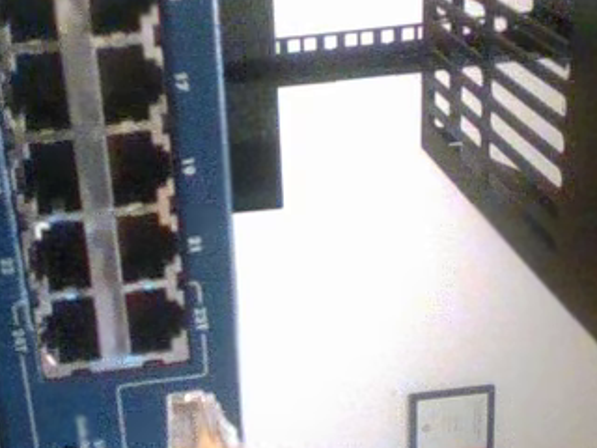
Prompt: Give me the difference in range between the point at <527, 366> and the point at <508, 23>, the first being farther.
Response: around 2.43 metres

Prompt: How far is the point at <474, 14> from me, looking through this camera?
Response: around 0.54 metres

Prompt: Could you work out the distance between the blue switch seen at <53, 411> and the point at <527, 366>?
Response: around 2.81 metres

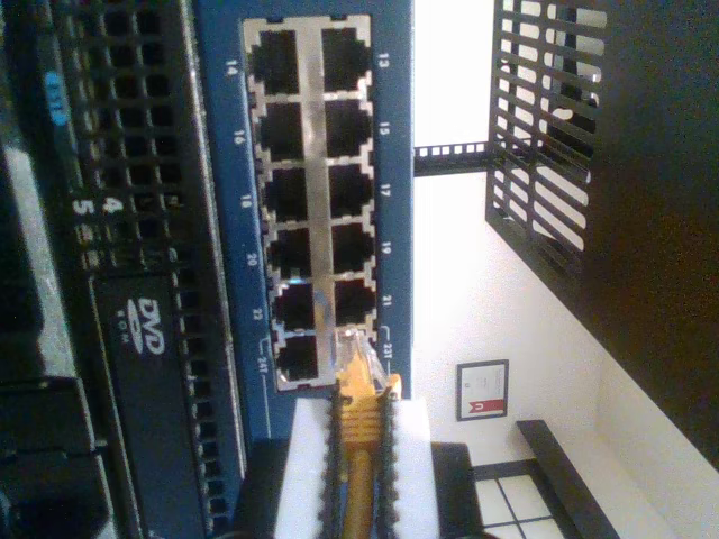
Prompt: How far is the DVD drive seen at <146, 336> from me, looking through this camera?
Response: around 0.15 metres

Prompt: Could you work out the distance between the DVD drive seen at <146, 336> and the blue switch seen at <225, 170>?
Response: around 0.04 metres

